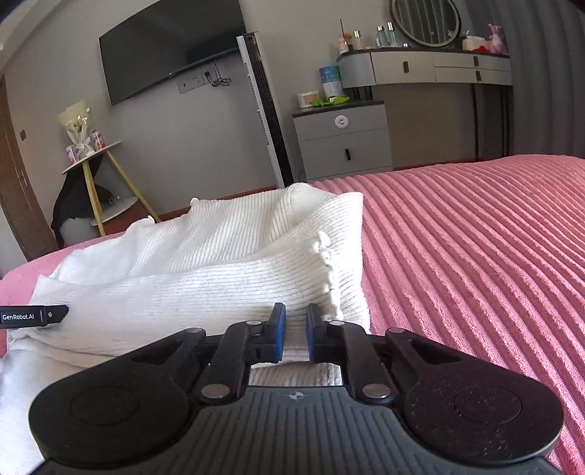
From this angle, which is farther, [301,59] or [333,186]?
[301,59]

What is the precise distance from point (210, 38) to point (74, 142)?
3.296 feet

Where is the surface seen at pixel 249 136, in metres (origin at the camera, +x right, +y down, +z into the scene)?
(-0.279, -0.639, 1.502)

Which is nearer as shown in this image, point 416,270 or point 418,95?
point 416,270

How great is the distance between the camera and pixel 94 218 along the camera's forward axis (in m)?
1.44

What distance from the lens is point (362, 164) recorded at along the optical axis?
3.725ft

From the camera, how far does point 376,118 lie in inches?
40.04

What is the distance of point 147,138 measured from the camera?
4.814 feet

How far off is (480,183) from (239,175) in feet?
5.06

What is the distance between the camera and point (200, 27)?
1.06 metres

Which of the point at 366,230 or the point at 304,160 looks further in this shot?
the point at 304,160

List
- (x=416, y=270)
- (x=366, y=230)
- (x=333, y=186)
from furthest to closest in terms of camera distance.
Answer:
(x=333, y=186), (x=366, y=230), (x=416, y=270)

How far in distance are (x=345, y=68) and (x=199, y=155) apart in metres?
1.00

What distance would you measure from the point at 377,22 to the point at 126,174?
174.6 centimetres

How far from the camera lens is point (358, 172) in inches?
45.47

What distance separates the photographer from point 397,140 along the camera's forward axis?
1.43 m

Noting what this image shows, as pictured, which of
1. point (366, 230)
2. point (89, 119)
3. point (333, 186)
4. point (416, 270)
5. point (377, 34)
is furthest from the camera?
point (89, 119)

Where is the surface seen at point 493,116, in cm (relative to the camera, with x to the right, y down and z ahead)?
(113.5, -74.0, 113.3)

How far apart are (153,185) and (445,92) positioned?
1.95 m

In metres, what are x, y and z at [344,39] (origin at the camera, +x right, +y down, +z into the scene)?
(0.239, -1.029, 1.062)

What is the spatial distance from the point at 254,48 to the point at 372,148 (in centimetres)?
71.5

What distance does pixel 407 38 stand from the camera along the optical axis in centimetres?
100.8

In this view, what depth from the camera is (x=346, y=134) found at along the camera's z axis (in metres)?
1.06
